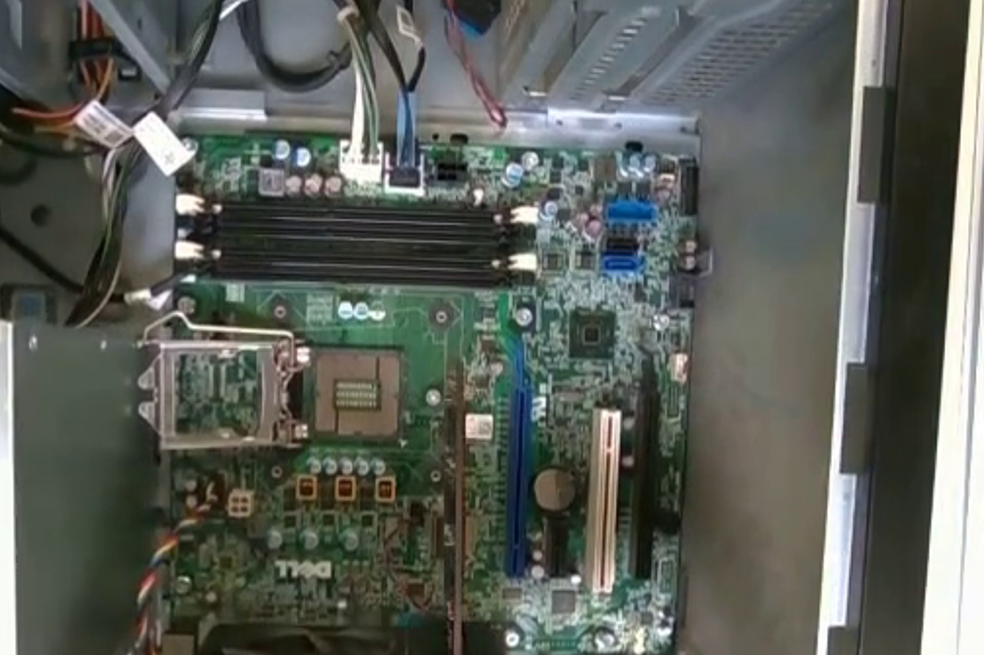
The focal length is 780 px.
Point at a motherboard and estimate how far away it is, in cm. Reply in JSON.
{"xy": [478, 309], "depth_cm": 36.2}
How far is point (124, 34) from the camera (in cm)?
27.3
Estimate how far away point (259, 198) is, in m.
0.353
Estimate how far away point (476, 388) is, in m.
0.364
